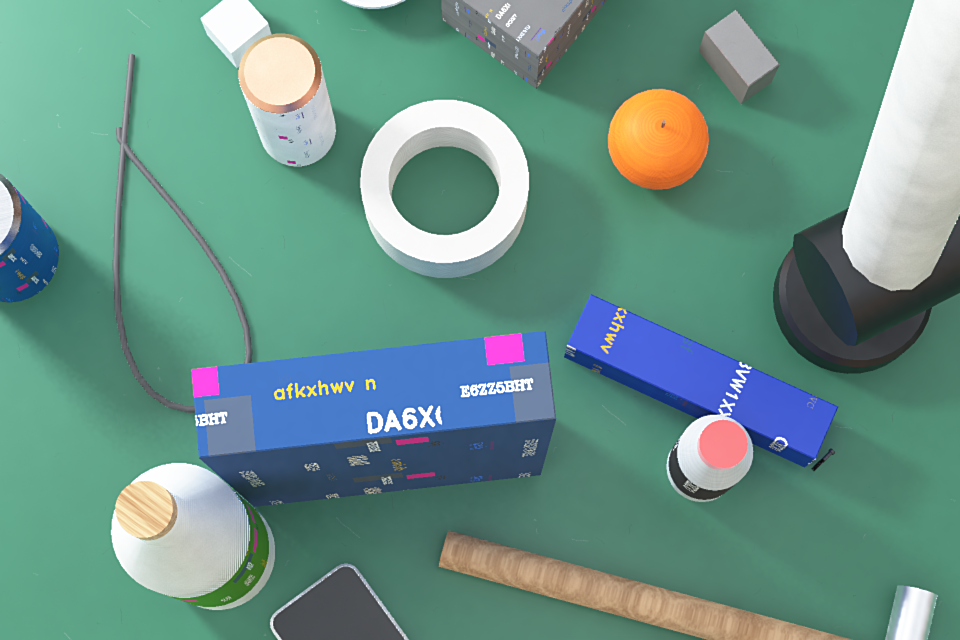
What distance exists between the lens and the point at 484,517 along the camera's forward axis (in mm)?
1318

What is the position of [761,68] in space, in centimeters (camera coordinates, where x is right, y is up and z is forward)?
(19.3, 17.2, 133.6)

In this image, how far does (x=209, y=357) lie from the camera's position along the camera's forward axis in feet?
4.393

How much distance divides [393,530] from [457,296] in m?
0.167

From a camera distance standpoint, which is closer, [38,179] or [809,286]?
[809,286]

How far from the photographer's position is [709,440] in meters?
1.205

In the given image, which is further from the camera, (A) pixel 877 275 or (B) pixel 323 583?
(B) pixel 323 583

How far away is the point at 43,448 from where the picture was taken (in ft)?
4.353

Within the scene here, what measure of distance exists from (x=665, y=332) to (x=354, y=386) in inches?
11.89

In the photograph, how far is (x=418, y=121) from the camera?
132.2 centimetres

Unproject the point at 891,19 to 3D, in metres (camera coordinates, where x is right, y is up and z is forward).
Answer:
(0.292, 0.213, 1.387)

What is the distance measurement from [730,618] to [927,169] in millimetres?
389

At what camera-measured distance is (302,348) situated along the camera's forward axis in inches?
52.77

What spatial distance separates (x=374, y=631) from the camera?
129.5 cm

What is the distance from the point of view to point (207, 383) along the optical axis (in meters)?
1.065

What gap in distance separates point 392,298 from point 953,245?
0.384 metres

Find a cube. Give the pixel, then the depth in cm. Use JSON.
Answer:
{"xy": [235, 27], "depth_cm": 135.0}
